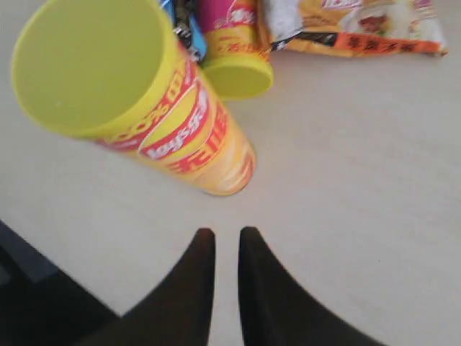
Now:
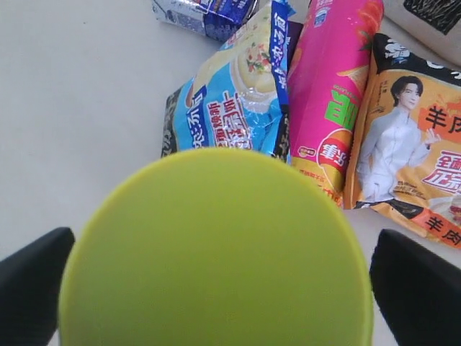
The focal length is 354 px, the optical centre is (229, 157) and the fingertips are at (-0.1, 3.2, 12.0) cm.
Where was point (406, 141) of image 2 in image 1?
out of view
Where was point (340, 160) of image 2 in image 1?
[249, 20]
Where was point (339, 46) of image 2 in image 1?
out of view
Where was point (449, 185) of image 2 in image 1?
[343, 3]
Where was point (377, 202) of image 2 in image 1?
[288, 39]
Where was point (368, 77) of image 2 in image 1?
out of view
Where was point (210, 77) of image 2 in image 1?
out of view
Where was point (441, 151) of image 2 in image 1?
out of view
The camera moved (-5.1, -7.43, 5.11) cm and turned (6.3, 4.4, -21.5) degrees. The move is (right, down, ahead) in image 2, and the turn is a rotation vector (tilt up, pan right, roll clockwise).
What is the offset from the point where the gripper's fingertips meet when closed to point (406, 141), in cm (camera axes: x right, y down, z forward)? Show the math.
Match in image 1: out of view, so can't triangulate
Depth ≈ 24.7 cm
Right of the camera ≈ 12.2 cm
Down from the camera ≈ -1.1 cm
From the fingertips = (right, down, depth) - fingertips = (12.2, -1.1, 24.7) - (-0.1, 3.2, 12.0) = (12.3, -4.3, 12.7) cm
Between the fingers? no
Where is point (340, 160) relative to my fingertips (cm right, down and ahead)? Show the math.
Match in image 1: (249, 20)
Lens distortion: small
Corrected for the turn = (249, 20) rotated by (-6.3, -4.4, 21.5) degrees = (262, 74)
Disparity in y = 74 - 160 = -86 px
Pixels from centre = 74 - 157 = -83 px
Depth = (focal length · move down - pixels from centre · move ahead) / disparity = (354 · (-7.43) - (-83) · 5.11) / (-86) = (-2630.22 - (-424.13)) / (-86) = -2206.09 / (-86) = 25.7 cm
Right of the camera = (x - centre x) · depth / focal length = (340 - 229) · 25.7 / 354 = 8.1 cm
Down from the camera = (y - centre y) · depth / focal length = (160 - 157) · 25.7 / 354 = 0.2 cm
From the fingertips = (right, down, depth) - fingertips = (8.1, 0.2, 25.7) - (-0.1, 3.2, 12.0) = (8.2, -3.0, 13.7) cm
Between the fingers? no
